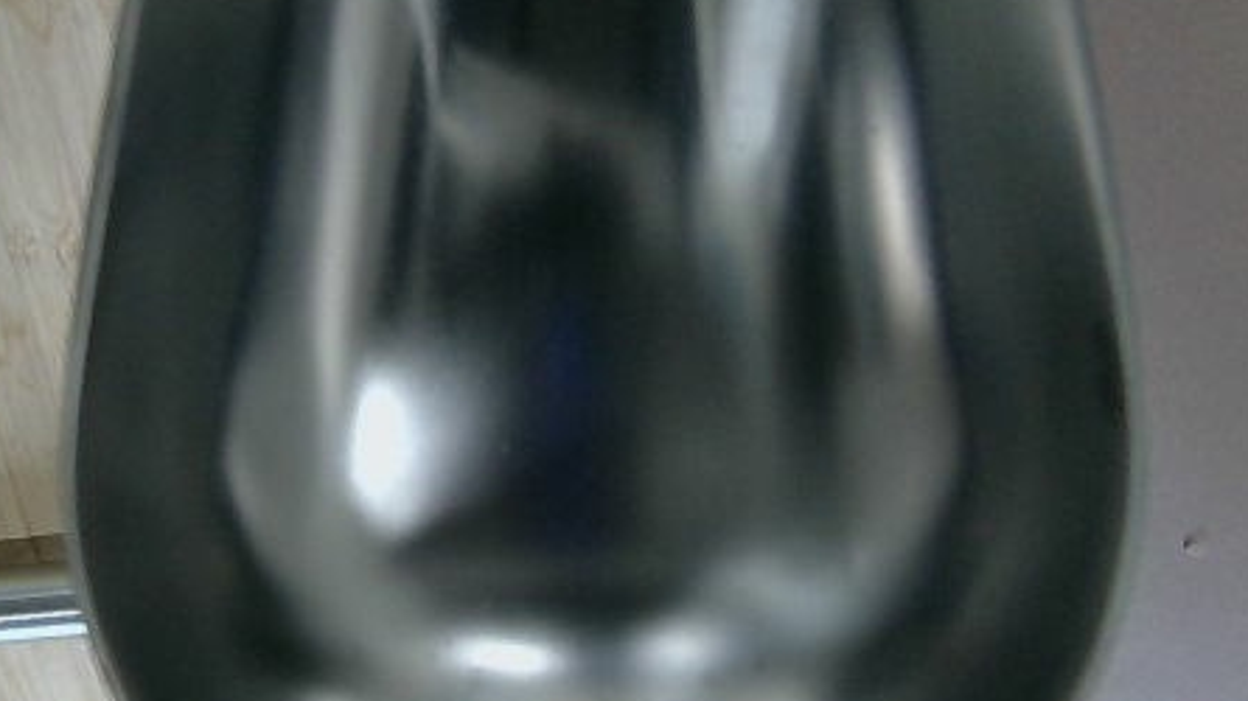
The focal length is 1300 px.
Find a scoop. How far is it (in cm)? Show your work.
Pixel: (604, 441)
Edges: (74, 517), (1126, 517)
Size in pixels = 1126 − 74 = 1052 px
True size ≈ 9.2 cm
Depth = focal length × true size ÷ size in pixels = 1300 × 9.2 ÷ 1052 = 11.4 cm
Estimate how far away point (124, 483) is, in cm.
10.9
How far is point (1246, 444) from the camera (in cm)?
37.3
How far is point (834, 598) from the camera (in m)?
0.109
